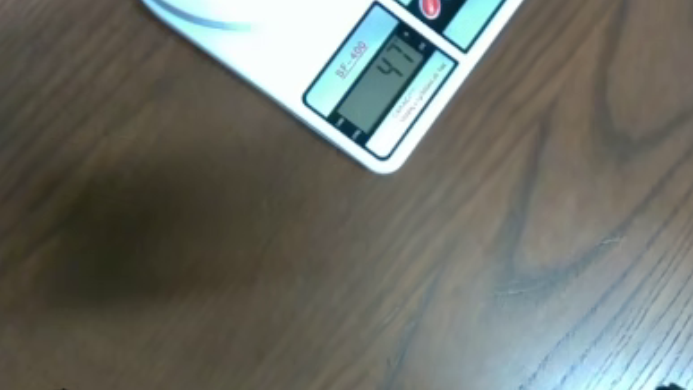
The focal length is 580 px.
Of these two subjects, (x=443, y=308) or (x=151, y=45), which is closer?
(x=443, y=308)

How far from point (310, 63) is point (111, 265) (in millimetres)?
153

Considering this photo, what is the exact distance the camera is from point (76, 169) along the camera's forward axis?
0.329 m

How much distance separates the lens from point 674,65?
1.052ft

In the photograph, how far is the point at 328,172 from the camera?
1.052ft

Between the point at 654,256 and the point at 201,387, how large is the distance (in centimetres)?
25.1

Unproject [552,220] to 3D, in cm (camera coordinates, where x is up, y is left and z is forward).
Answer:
(-1.4, -11.1, 30.9)

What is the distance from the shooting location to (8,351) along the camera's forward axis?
0.313 meters

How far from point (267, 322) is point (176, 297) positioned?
0.168ft

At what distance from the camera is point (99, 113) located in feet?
1.094

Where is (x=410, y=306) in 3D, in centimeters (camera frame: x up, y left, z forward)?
(-6.0, -3.4, 30.6)

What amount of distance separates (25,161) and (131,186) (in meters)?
0.062

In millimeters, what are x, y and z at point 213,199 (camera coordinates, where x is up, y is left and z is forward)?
(-3, 72, 321)

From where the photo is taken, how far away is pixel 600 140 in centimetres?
31.6

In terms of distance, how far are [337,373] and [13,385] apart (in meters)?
0.173

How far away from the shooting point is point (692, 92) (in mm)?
317

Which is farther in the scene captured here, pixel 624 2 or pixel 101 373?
pixel 624 2

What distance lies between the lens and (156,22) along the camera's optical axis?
341 mm

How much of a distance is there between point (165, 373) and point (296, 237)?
3.92 inches

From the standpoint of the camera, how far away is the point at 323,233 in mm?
315

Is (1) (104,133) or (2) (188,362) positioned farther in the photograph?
(1) (104,133)
